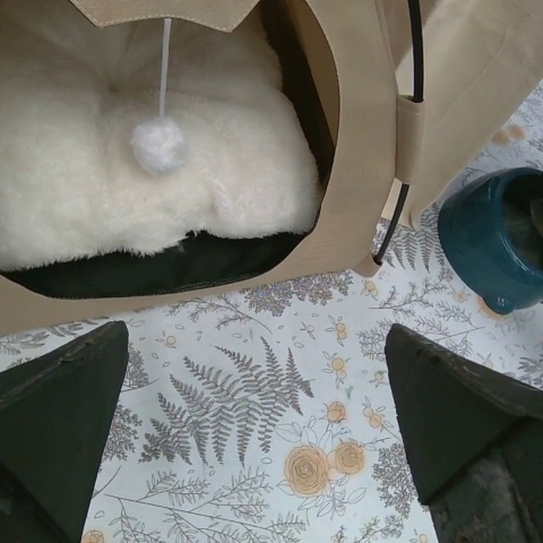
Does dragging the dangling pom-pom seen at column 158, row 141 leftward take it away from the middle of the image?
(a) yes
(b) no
(a) yes
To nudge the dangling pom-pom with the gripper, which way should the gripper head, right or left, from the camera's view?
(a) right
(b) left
(b) left
